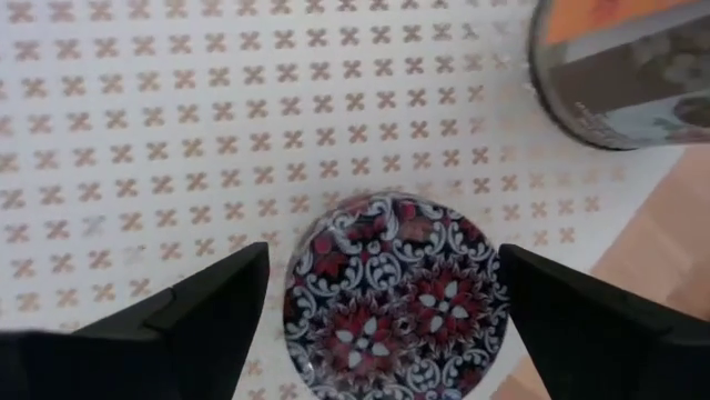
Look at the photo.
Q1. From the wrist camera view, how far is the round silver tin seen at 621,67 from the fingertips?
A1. 84 mm from the fingertips.

